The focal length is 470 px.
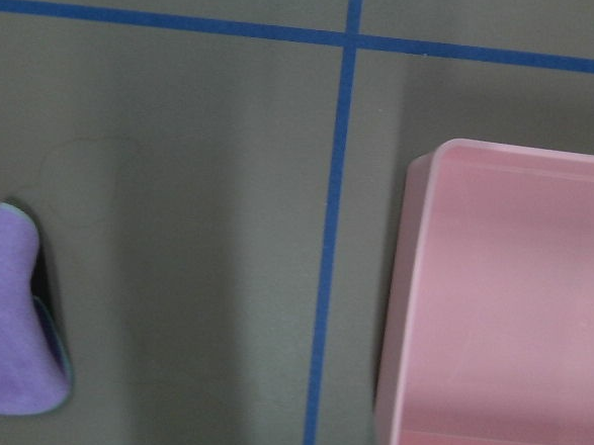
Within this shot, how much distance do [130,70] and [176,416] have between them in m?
0.28

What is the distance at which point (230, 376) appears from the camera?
38.3 centimetres

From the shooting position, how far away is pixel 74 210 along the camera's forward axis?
36.8 cm

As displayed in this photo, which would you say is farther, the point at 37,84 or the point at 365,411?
the point at 365,411

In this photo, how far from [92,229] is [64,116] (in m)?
0.09

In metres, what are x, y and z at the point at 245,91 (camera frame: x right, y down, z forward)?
(-0.039, -0.099, 0.351)

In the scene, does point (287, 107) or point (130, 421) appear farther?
point (130, 421)

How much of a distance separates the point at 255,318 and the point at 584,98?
30.3cm

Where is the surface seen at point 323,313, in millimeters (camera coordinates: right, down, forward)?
(21, 72, 374)

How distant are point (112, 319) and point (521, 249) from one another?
0.33 metres

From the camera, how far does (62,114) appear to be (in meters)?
0.36

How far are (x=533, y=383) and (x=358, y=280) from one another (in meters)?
0.16

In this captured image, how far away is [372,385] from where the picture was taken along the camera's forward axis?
381 millimetres

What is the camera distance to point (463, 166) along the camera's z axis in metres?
0.35

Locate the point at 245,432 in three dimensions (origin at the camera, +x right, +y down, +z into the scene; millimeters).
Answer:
(-43, 173, 390)

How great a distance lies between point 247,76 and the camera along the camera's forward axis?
13.77 inches

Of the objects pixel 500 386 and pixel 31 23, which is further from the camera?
pixel 500 386

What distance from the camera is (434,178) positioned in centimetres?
25.9

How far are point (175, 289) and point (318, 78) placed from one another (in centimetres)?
19.9

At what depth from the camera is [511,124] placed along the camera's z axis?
1.152 ft

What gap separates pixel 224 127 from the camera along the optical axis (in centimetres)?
35.6
